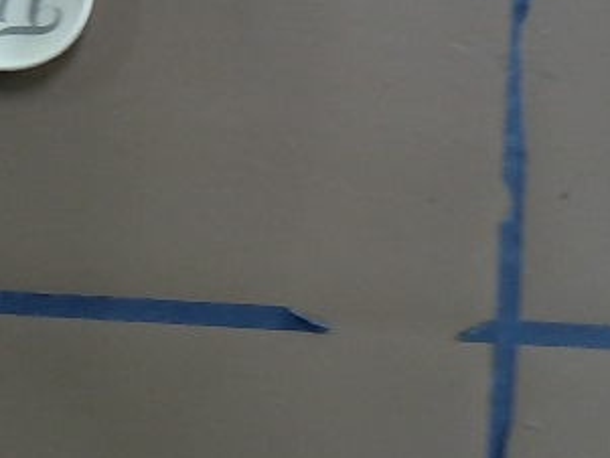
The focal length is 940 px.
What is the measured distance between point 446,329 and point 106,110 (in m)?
0.17

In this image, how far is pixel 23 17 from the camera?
0.38m

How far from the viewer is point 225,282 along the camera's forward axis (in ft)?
1.27

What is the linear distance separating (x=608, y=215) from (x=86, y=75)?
22.7cm

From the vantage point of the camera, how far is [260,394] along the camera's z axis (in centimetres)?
38.8

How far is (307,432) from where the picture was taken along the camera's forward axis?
38.9 centimetres

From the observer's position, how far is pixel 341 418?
390mm

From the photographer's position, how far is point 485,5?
0.40m

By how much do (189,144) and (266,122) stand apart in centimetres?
3.4

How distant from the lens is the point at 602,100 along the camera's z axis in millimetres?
402

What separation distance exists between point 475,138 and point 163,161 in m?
0.13

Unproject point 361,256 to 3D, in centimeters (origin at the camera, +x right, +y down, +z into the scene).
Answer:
(2.3, 1.1, 39.3)

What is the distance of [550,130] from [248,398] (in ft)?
0.55

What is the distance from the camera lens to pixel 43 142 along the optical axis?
0.38 meters

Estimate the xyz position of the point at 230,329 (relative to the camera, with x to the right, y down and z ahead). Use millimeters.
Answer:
(-31, 41, 387)

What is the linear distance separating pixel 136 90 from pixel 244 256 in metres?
0.08

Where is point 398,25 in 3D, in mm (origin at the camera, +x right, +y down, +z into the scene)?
(40, -87, 397)

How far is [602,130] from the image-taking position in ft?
1.32
